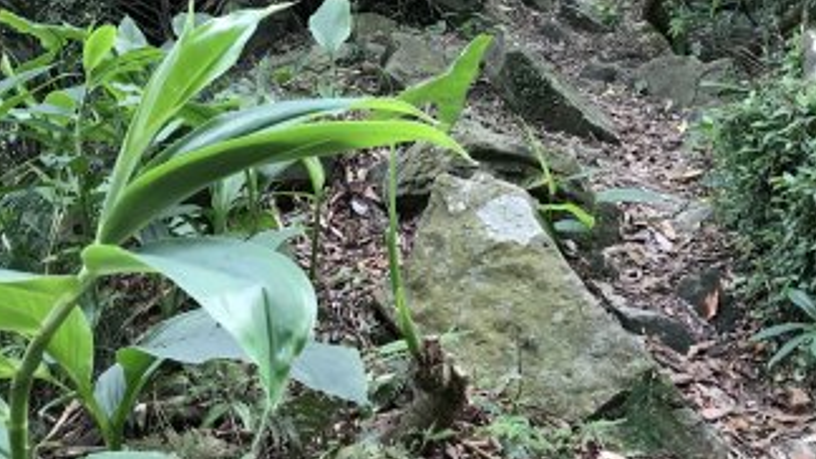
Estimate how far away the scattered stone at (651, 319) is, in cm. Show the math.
Edges: (596, 293), (696, 338)
Actual size ≈ 33.6 cm
Apparent size = sqrt((696 - 596)^2 + (338 - 293)^2) = 110 px
Focal length ≈ 1060 px
Depth = focal length * actual size / apparent size = 1060 * 33.6 / 110 = 323.8 cm
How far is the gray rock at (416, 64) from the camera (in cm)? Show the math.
Edges: (382, 63), (450, 62)
Actual size ≈ 25.7 cm
Apparent size = sqrt((450 - 382)^2 + (63 - 62)^2) = 68 px
Depth = focal length * actual size / apparent size = 1060 * 25.7 / 68 = 400.6 cm
